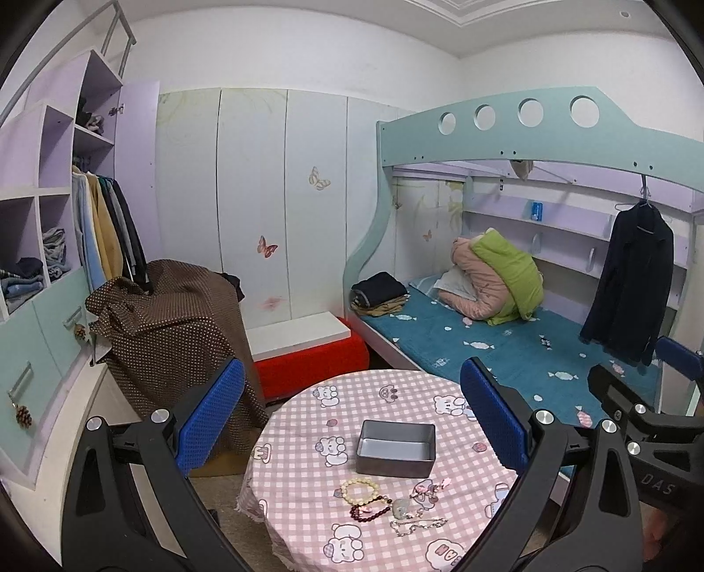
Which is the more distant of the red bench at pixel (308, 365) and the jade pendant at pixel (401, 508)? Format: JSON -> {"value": "red bench"}
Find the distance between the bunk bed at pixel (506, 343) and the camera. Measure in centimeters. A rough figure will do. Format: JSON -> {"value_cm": 129}
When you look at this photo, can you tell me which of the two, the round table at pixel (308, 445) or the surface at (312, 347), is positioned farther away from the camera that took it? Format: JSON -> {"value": "surface at (312, 347)"}
